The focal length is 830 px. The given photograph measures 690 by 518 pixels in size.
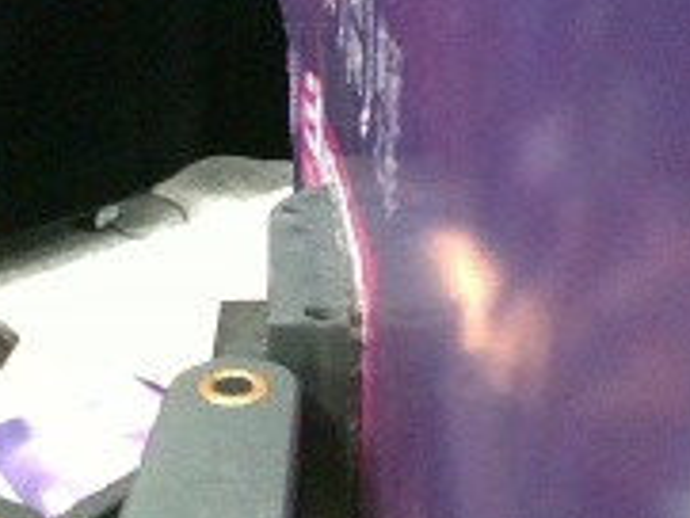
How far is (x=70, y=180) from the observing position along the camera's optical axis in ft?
5.38

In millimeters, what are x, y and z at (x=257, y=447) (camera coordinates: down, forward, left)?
(17, 74, 8)

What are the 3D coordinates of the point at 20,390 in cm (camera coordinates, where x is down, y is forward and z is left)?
(7.4, 46.3, 18.3)

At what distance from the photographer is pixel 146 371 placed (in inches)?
18.86

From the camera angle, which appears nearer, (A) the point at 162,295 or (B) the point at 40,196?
(A) the point at 162,295

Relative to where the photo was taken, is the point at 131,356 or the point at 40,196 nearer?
the point at 131,356

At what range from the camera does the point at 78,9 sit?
4.860 feet

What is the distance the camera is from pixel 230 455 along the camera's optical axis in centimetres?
7.3

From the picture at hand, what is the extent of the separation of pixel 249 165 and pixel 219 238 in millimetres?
1364

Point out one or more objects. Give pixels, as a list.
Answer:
- cover (562, 219)

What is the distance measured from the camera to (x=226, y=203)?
1879 millimetres

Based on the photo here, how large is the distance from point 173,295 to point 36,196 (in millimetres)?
1175

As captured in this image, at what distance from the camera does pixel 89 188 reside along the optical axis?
1.69 meters

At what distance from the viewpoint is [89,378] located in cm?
47.2

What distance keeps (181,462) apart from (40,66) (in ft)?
5.09

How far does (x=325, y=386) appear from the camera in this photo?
9.7 centimetres

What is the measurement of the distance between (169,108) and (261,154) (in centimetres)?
24.7
